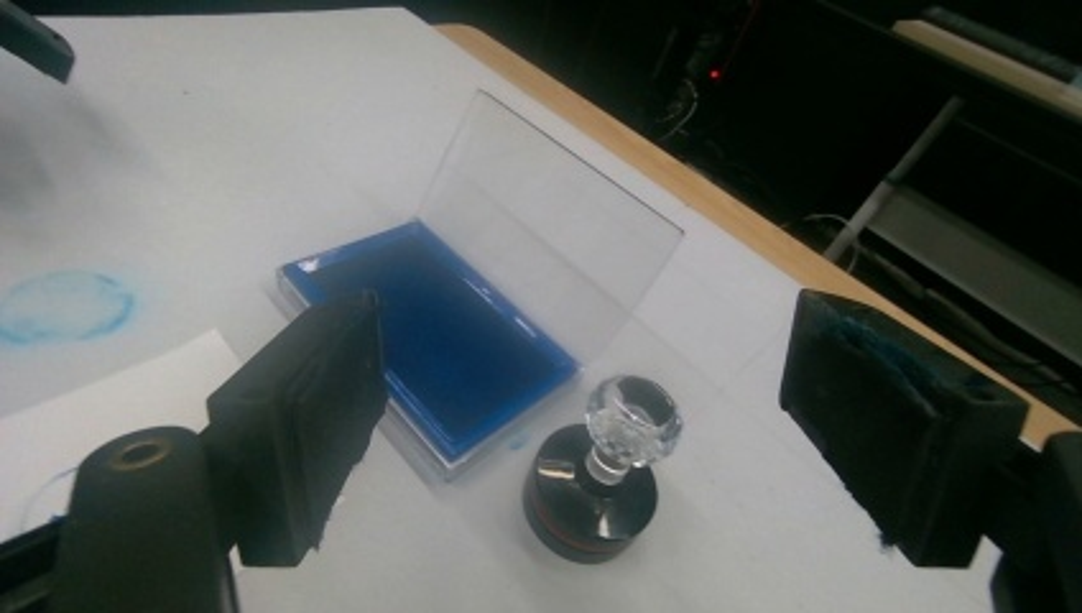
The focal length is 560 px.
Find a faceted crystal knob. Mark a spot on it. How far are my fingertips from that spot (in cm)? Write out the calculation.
Where the fingertips would meet: at (583, 349), depth ~ 11.2 cm
Faceted crystal knob: at (634, 415), depth ~ 18.9 cm
Ahead = object depth - fingertip depth = 18.9 - 11.2 = 7.7 cm
Right of the fingertips ~ 2.4 cm
Down from the fingertips ~ 2.8 cm
Distance = sqrt(ahead**2 + right**2 + down**2) = sqrt(7.7**2 + 2.4**2 + 2.8**2) = 8.5 cm
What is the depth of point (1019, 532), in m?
0.064
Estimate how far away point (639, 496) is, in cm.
21.9
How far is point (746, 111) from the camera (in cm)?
178.5
